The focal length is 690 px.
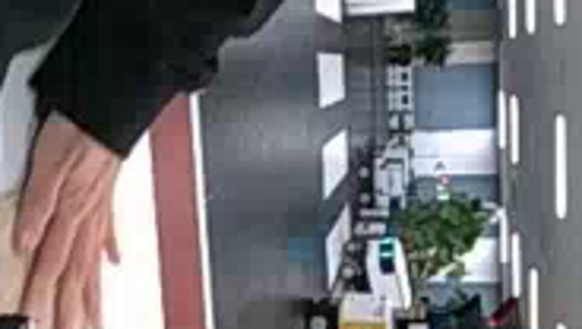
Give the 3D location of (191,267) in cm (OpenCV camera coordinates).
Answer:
(-44.9, 46.2, 311.5)

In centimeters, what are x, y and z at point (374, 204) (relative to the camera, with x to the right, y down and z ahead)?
(121.7, 56.8, 996.3)

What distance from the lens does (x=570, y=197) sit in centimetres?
804.0

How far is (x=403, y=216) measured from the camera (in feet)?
32.216

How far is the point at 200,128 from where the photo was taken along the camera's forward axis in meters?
3.295

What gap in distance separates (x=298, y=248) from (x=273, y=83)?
1.521m

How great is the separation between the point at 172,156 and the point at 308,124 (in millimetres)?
3513

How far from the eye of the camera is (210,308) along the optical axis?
11.078 ft

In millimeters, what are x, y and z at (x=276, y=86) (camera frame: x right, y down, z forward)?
(-102, -564, 4960)

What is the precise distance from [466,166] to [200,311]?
1013.3 centimetres

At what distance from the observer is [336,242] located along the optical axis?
25.634 ft

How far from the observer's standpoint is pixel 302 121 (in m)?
5.976

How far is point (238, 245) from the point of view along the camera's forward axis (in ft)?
12.856

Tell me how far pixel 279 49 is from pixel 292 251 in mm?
1575

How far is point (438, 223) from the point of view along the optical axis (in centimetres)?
972.8

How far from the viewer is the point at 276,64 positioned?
195.92 inches
